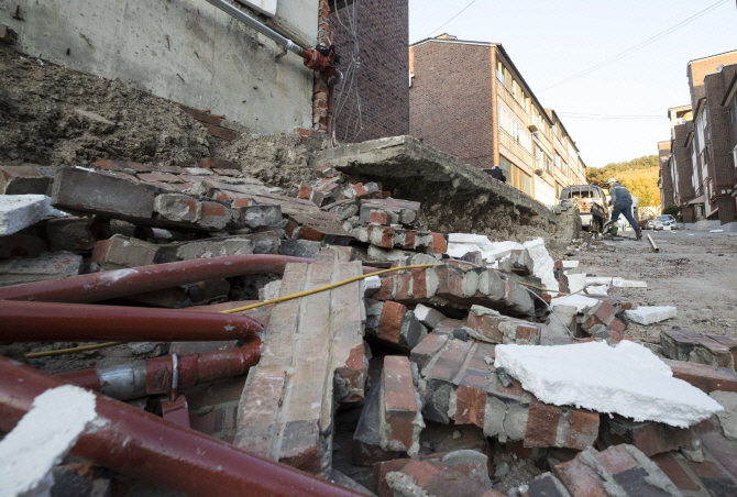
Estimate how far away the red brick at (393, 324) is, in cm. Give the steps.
Edges: (396, 302), (386, 341)
Actual span ≈ 21.2 cm
Span in the image = √((396 − 386)² + (341 − 302)²) = 40 px
Focal length ≈ 360 px
Distance from the camera = focal length × actual span / span in the image = 360 × 21.2 / 40 = 190.8 cm
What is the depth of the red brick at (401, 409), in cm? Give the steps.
Edges: (396, 355), (401, 451)
Actual span ≈ 33.6 cm
Span in the image = √((401 − 396)² + (451 − 355)²) = 96 px
Distance from the camera = focal length × actual span / span in the image = 360 × 33.6 / 96 = 126.0 cm
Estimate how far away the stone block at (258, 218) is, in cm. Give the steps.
Edges: (240, 219), (282, 214)
Actual span ≈ 31.4 cm
Span in the image = √((282 − 240)² + (219 − 214)²) = 42 px
Distance from the camera = focal length × actual span / span in the image = 360 × 31.4 / 42 = 269.1 cm
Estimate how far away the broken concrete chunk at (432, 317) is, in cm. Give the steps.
Edges: (415, 306), (439, 323)
Actual span ≈ 17.5 cm
Span in the image = √((439 − 415)² + (323 − 306)²) = 29 px
Distance from the camera = focal length × actual span / span in the image = 360 × 17.5 / 29 = 217.2 cm
